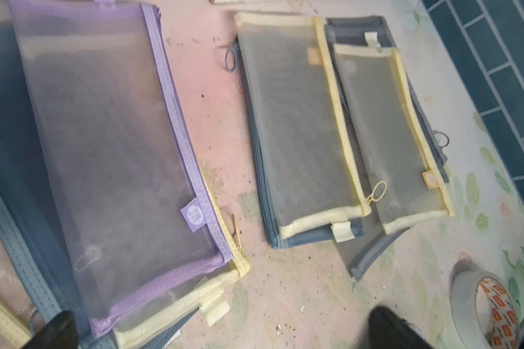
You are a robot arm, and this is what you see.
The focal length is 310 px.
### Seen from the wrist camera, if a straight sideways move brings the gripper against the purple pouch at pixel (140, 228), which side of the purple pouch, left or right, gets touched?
Right.

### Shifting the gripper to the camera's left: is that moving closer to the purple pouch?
Yes.

